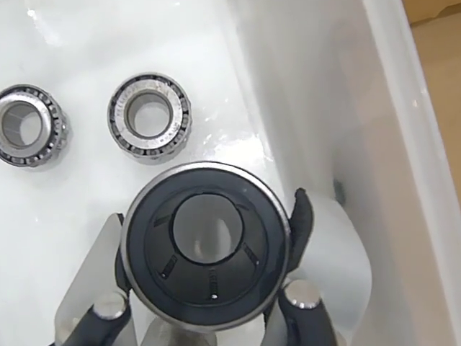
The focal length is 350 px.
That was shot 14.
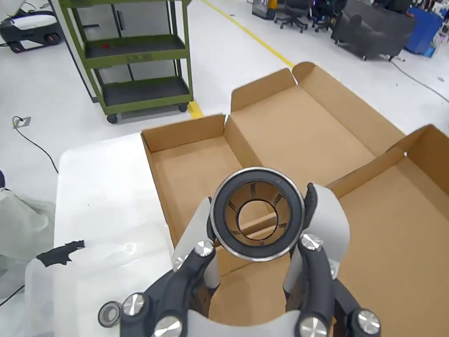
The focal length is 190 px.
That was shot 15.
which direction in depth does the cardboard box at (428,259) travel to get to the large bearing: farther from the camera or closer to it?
Closer
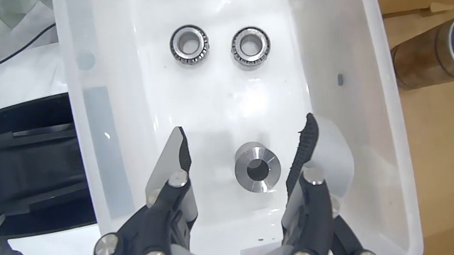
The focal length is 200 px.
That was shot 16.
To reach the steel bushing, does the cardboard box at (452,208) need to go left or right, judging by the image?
Left
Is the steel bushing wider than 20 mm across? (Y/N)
Y
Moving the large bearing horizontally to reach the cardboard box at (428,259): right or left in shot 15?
Right
